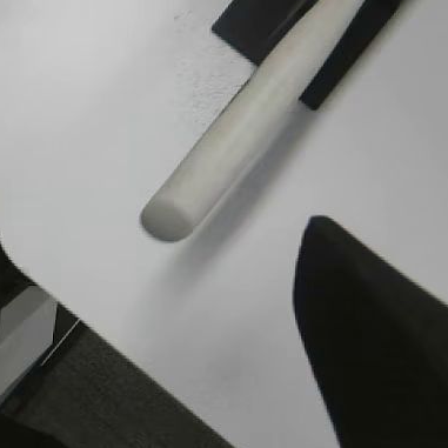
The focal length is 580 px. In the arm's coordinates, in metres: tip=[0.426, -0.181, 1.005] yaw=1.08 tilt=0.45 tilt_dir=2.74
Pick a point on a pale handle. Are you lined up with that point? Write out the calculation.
Pale handle: at (245, 127)
Where the gripper would land: (157, 226)
Offset right in the picture ≈ 0.030 m
Offset up in the picture ≈ 0.034 m
Picture right, in the arm's axes = (cos(yaw), sin(yaw)) = (cos(1.08), sin(1.08)) = (0.471, 0.882)
Picture up, in the arm's axes = (-sin(yaw), cos(yaw)) = (-0.882, 0.471)
Move = offset right × picture right + offset up × picture up = 0.030 × (0.471, 0.882) + 0.034 × (-0.882, 0.471) = (-0.016, 0.042) m
New position = tip + move = (0.426, -0.181) + (-0.016, 0.042) = (0.410, -0.139) m
Length of the move = √((-0.016)² + 0.042²) = 0.045 m
Lined up (within 0.02 m)? 0.045 ≥ 0.02, so no
